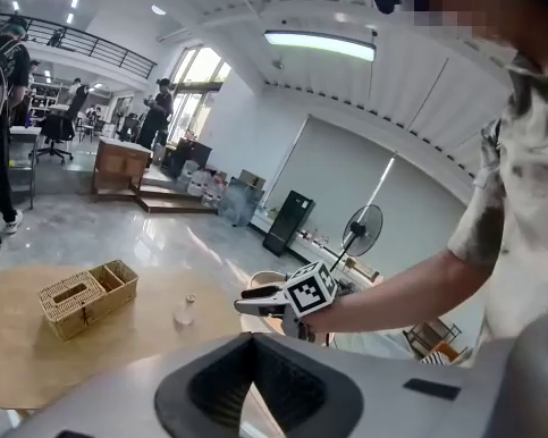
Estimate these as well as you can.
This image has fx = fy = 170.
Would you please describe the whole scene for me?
A woven box and a small clear object stand on a light wooden table, while a person on the right reaches out with a gripper carrying a black-and-white square marker. Behind them is a spacious white room with a shiny grey floor, a standing fan, a tall dark cabinet-like object and large windows. Several people are standing farther back on the left, below a railed upper level.
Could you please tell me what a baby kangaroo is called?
A joey.
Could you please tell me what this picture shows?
It shows a person holding a gripper device with a black-and-white marker over a wooden table, inside a large, bright room with other people in the background.
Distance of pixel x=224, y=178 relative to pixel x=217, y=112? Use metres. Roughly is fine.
1.8 m
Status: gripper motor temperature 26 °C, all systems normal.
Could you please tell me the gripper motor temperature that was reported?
The reported gripper motor temperature is 26 °C.
